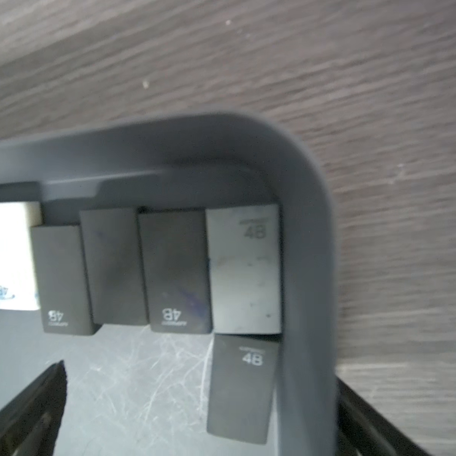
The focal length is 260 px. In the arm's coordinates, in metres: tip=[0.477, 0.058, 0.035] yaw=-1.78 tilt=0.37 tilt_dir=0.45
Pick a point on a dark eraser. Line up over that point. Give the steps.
Dark eraser: pixel (172, 231)
Spot straight below the gripper: (204, 344)
Error right in the image ≈ -0.010 m
Error up in the image ≈ 0.048 m
Image right, in the arm's axes = (cos(yaw), sin(yaw)) = (cos(-1.78), sin(-1.78)) = (-0.208, -0.978)
Image up, in the arm's axes = (-sin(yaw), cos(yaw)) = (0.978, -0.208)
Move = error right · image right + error up · image up = -0.010 · (-0.208, -0.978) + 0.048 · (0.978, -0.208) = (0.049, 0.000) m
Target = tip + move = (0.477, 0.058) + (0.049, 0.000) = (0.526, 0.058) m
Length of the move = √(0.049² + 0.000²) = 0.049 m
Lined up before moving (within 0.02 m)? 0.049 ≥ 0.02, so no
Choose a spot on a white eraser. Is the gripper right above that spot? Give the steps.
White eraser: pixel (5, 219)
Spot straight below the gripper: (204, 344)
Error right in the image ≈ -0.085 m
Error up in the image ≈ 0.050 m
Image right, in the arm's axes = (cos(yaw), sin(yaw)) = (cos(-1.78), sin(-1.78)) = (-0.208, -0.978)
Image up, in the arm's axes = (-sin(yaw), cos(yaw)) = (0.978, -0.208)
Move = error right · image right + error up · image up = -0.085 · (-0.208, -0.978) + 0.050 · (0.978, -0.208) = (0.067, 0.073) m
Target = tip + move = (0.477, 0.058) + (0.067, 0.073) = (0.544, 0.131) m
Length of the move = √(0.067² + 0.073²) = 0.099 m
Lined up (within 0.02 m)? 0.099 ≥ 0.02, so no
